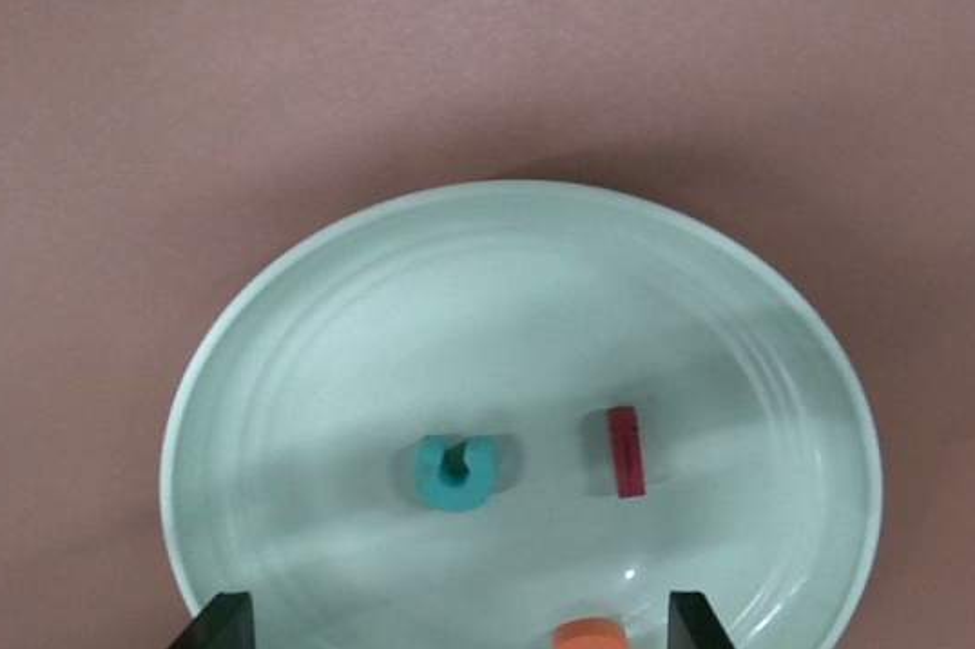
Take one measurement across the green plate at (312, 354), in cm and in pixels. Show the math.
Real span ≈ 19.0 cm
Edges: (160, 474), (881, 474)
Span in the image = 881 - 160 = 721 px
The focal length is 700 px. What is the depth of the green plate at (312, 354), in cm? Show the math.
Depth = focal length · real span / span in the image = 700 · 19.0 / 721 = 18.4 cm
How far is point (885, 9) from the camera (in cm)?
17.3
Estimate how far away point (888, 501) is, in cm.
21.8
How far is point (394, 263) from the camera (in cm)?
18.1
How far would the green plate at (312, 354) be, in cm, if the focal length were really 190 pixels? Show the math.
Depth = focal length · real span / span in the image = 190 · 19.0 / 721 = 5.0 cm
